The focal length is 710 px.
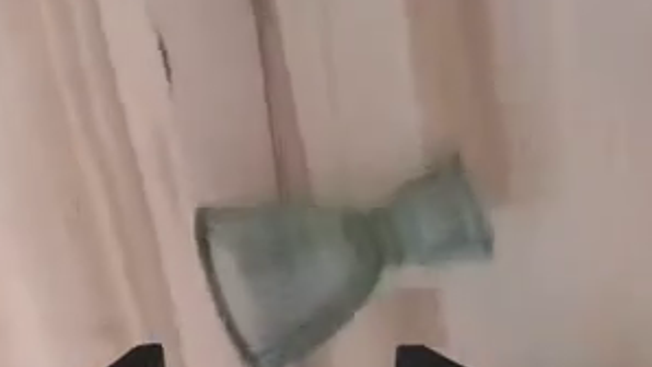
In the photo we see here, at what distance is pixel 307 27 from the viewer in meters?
0.26

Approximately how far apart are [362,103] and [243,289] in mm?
80

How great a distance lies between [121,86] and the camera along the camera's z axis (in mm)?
275

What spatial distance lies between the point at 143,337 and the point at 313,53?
5.57 inches

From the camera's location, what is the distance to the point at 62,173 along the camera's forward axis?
287 mm

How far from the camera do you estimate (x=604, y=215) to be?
0.867ft

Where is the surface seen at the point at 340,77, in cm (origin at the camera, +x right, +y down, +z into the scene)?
(0.4, -3.8, 26.4)

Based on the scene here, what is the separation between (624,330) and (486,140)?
0.09 metres

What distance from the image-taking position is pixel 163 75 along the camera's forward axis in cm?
27.2

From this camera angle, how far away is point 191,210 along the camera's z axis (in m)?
0.28

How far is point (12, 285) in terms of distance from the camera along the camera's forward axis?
0.30m

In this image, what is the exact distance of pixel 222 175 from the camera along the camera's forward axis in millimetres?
279

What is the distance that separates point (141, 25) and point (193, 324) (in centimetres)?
12.4

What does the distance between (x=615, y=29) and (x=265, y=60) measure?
11.6cm

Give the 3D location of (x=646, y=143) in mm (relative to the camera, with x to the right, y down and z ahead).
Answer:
(106, -13, 258)

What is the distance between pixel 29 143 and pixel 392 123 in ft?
0.49

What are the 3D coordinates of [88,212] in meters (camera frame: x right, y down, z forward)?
(-0.101, 0.012, 0.290)

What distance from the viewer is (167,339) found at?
0.30m
